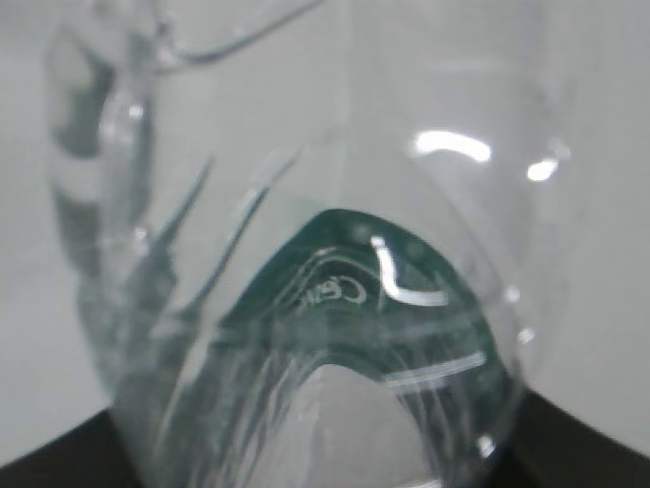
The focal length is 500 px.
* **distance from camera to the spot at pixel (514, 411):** 3.0 in
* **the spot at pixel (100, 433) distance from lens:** 2.8 in
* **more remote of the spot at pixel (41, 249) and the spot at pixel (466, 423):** the spot at pixel (41, 249)
